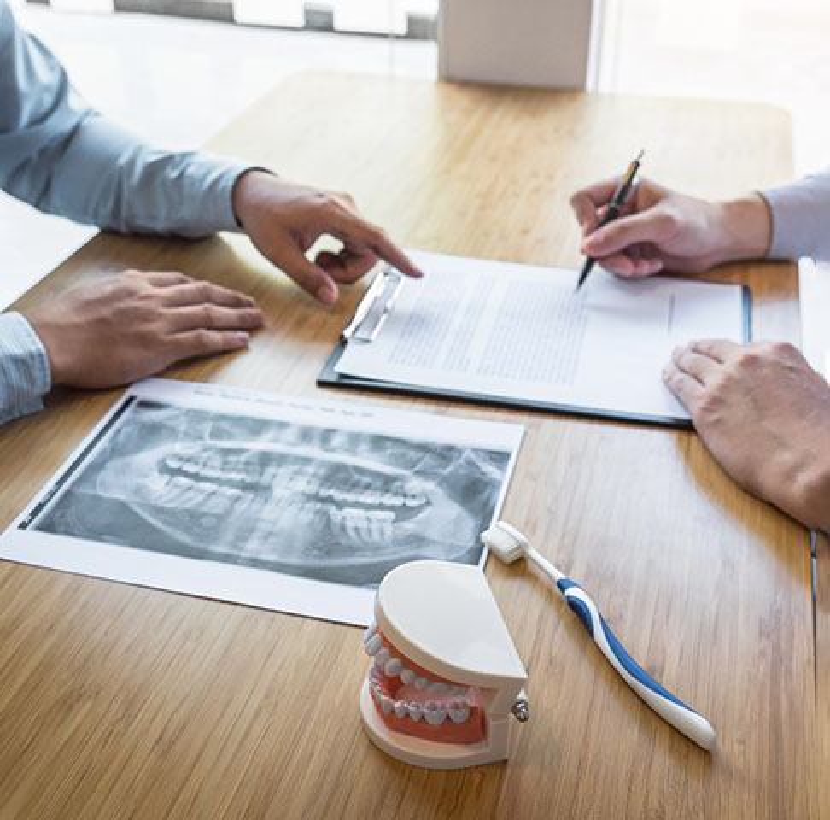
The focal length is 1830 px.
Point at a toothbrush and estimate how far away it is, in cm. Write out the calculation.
Position in the image: (603, 636)
Opposite edges: (494, 525), (711, 747)
Size in the image = sqrt((711 - 494)**2 + (747 - 525)**2) = 310 px
Real size ~ 16.9 cm
Distance = focal length * real size / size in the image = 1830 * 16.9 / 310 = 99.8 cm
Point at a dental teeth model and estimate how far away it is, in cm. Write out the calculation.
Position in the image: (441, 668)
Opposite edges: (426, 561), (455, 767)
Size in the image = sqrt((455 - 426)**2 + (767 - 561)**2) = 208 px
Real size ~ 10.8 cm
Distance = focal length * real size / size in the image = 1830 * 10.8 / 208 = 95.0 cm
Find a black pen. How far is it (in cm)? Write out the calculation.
Position in the image: (613, 209)
Opposite edges: (578, 289), (641, 151)
Size in the image = sqrt((641 - 578)**2 + (289 - 151)**2) = 152 px
Real size ~ 11.3 cm
Distance = focal length * real size / size in the image = 1830 * 11.3 / 152 = 136.0 cm
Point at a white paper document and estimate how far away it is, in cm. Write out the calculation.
Position in the image: (543, 335)
Opposite edges: (352, 342), (742, 335)
Size in the image = sqrt((742 - 352)**2 + (342 - 335)**2) = 390 px
Real size ~ 26.8 cm
Distance = focal length * real size / size in the image = 1830 * 26.8 / 390 = 125.8 cm
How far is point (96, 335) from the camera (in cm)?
119.8
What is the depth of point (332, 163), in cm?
151.6
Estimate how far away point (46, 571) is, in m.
1.049
